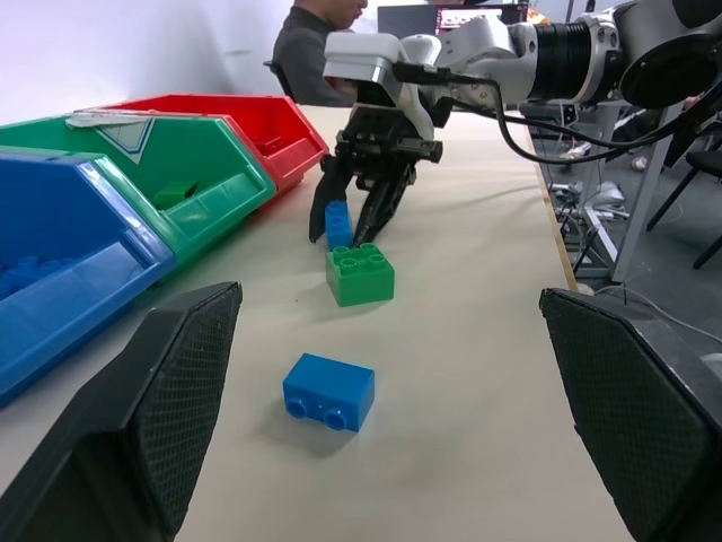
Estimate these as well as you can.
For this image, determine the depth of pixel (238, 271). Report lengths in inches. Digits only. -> 11.1
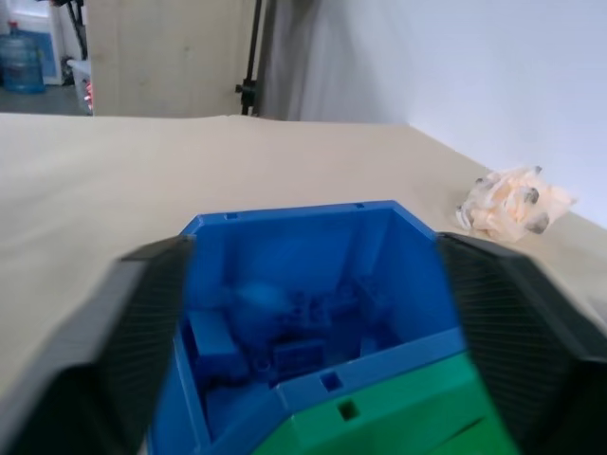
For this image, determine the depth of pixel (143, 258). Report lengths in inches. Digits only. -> 3.0
